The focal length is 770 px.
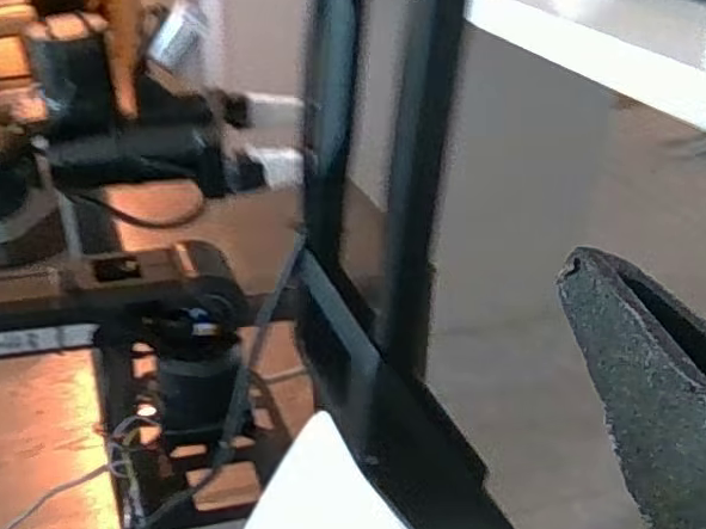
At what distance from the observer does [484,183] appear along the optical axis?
172.2 centimetres

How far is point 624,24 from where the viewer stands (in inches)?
31.65

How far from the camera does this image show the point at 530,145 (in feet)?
5.639

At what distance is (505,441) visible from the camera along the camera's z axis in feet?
5.184

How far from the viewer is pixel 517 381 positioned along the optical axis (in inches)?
68.93

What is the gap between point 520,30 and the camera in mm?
855

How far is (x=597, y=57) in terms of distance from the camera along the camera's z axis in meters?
0.761

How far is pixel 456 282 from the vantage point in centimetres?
183.8
